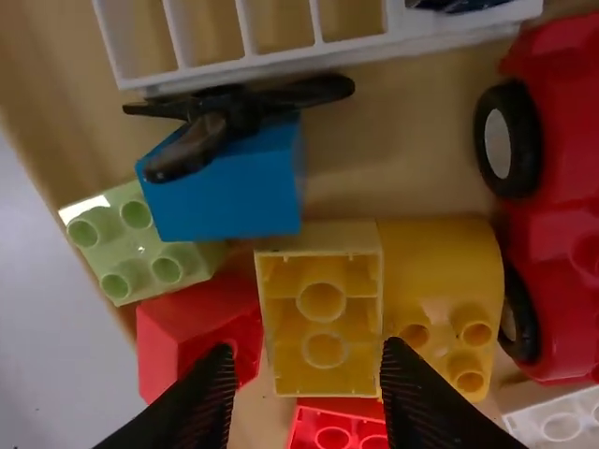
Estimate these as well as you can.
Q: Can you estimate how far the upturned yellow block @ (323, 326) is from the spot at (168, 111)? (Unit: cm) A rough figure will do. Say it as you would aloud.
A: Seven centimetres.
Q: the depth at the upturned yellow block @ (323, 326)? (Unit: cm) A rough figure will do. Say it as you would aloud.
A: Ten centimetres.
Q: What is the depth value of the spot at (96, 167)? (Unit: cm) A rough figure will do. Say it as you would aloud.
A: Eleven centimetres.
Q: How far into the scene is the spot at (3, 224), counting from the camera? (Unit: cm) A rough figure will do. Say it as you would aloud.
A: Twelve centimetres.
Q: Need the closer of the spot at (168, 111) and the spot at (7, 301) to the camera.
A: The spot at (168, 111).
